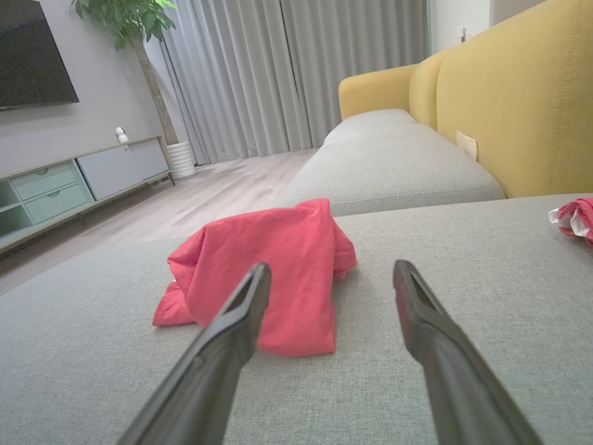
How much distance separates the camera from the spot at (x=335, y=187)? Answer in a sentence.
Its depth is about 74.6 cm.
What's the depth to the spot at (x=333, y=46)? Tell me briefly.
Depth: 351.4 cm.
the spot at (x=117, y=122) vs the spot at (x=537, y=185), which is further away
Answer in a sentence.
The spot at (x=117, y=122) lies farther out.
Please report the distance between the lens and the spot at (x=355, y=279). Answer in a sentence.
The camera is 29.9 cm from the spot at (x=355, y=279).
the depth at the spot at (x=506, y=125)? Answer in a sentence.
I'd estimate 64.9 cm.
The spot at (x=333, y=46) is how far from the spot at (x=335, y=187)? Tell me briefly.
Straight line: 336.2 cm.
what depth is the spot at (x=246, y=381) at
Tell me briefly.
22.3 cm or so.
